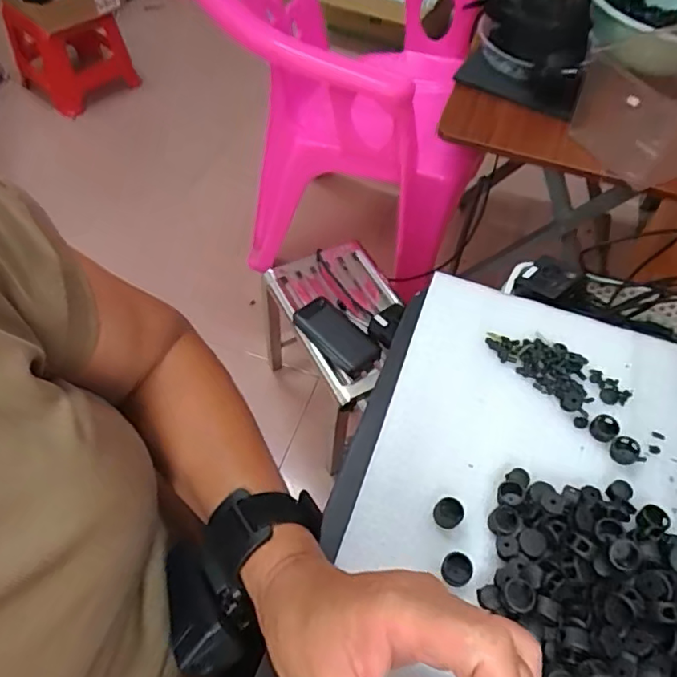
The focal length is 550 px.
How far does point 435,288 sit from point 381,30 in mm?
1896

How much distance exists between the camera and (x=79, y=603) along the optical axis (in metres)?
0.23

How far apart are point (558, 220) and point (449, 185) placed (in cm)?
25.4

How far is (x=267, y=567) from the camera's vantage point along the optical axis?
0.882ft

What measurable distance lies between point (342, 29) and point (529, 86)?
130.6 centimetres

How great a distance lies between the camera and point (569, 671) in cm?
27.7

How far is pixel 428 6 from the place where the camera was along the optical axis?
214.3 cm

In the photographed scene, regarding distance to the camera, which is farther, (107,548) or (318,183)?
(318,183)

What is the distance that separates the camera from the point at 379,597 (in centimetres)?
21.7

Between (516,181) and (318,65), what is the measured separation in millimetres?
814

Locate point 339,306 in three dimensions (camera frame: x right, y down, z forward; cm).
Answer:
(0.2, -5.7, 97.1)

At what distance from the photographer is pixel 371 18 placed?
2.02 metres

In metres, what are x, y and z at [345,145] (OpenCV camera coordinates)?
(0.014, -0.393, 1.120)

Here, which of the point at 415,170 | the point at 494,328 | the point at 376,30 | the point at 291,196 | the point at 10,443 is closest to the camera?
the point at 10,443

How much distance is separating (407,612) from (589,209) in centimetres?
105.3

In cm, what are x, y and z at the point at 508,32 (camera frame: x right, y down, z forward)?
(32.3, -58.3, 104.6)

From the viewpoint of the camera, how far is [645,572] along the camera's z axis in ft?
0.97

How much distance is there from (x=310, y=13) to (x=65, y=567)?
1304mm

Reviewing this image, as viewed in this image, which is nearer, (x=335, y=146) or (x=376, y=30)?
(x=335, y=146)

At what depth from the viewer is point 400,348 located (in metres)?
0.93

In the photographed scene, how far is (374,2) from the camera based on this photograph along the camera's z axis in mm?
2036

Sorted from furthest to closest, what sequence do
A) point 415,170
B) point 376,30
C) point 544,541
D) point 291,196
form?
1. point 376,30
2. point 291,196
3. point 415,170
4. point 544,541

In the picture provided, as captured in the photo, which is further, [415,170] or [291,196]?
[291,196]
